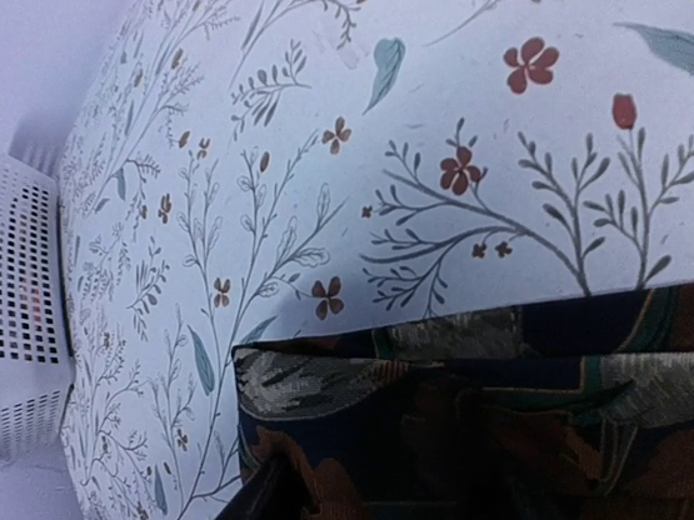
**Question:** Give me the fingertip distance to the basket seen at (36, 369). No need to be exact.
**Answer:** About 36 cm.

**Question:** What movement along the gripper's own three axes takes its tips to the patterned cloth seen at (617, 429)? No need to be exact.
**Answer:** 5 cm to the right, 2 cm up, 1 cm back.

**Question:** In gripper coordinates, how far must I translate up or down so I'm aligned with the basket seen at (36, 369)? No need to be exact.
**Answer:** 11 cm down.

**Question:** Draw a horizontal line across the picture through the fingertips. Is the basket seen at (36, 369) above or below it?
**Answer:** Above.

